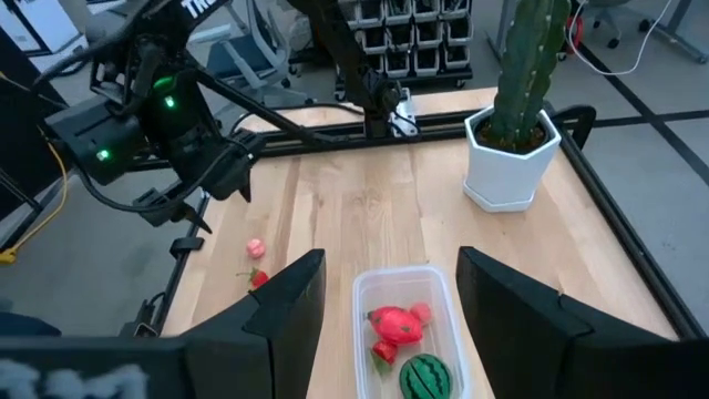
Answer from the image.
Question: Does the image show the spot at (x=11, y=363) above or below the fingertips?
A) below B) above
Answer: A) below

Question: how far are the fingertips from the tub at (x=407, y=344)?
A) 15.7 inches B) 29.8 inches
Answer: A) 15.7 inches

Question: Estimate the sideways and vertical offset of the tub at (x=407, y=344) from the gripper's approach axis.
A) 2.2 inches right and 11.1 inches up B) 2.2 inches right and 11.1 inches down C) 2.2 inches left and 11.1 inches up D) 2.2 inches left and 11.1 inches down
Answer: B) 2.2 inches right and 11.1 inches down

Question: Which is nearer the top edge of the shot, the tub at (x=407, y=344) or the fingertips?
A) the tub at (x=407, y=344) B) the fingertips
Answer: B) the fingertips

